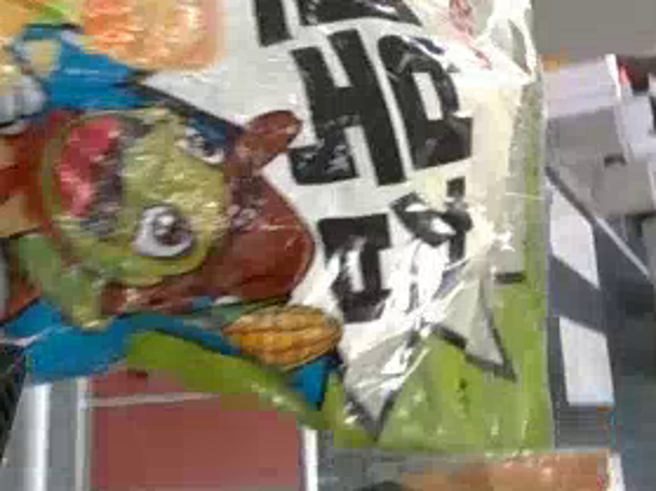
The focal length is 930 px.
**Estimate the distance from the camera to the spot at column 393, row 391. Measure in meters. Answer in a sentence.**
The picture puts the spot at column 393, row 391 at a depth of 0.23 m.

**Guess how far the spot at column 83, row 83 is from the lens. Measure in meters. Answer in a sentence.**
The range from the camera to the spot at column 83, row 83 is 0.21 m.

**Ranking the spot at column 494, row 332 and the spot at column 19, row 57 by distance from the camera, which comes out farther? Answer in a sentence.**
Measured from the camera, the farther of the spot at column 494, row 332 and the spot at column 19, row 57 is the spot at column 494, row 332.

